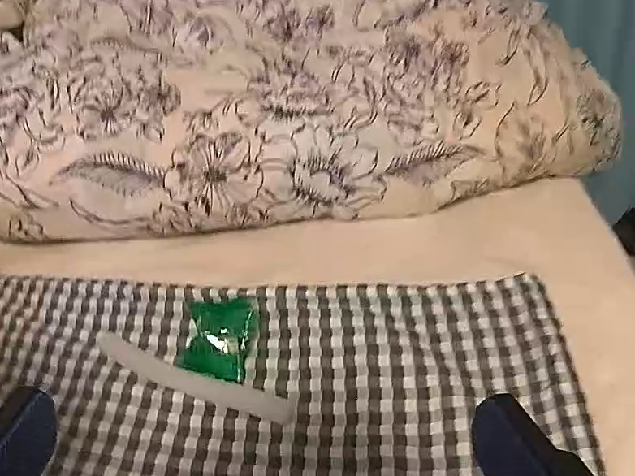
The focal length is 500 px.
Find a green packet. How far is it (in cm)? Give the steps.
Position in the image: (224, 324)
Opposite edges: (210, 376), (228, 298)
Size in pixels = √((228 − 210)² + (376 − 298)²) = 80 px
True size ≈ 6.7 cm
Distance = focal length × true size ÷ size in pixels = 500 × 6.7 ÷ 80 = 41.9 cm
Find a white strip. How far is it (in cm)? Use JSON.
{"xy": [233, 397], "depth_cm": 38.5}
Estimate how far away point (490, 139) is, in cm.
52.4
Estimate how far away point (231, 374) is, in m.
0.40
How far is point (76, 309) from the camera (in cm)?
48.4
